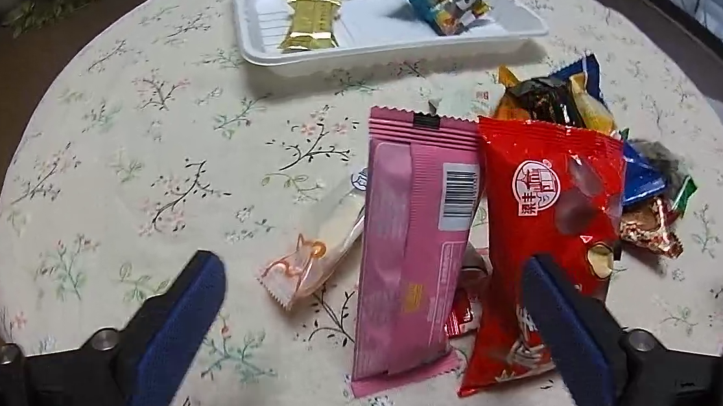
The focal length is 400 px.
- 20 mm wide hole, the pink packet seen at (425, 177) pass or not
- No
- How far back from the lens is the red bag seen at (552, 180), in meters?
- 0.128 m
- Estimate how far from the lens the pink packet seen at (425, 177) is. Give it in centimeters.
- 13.2 cm
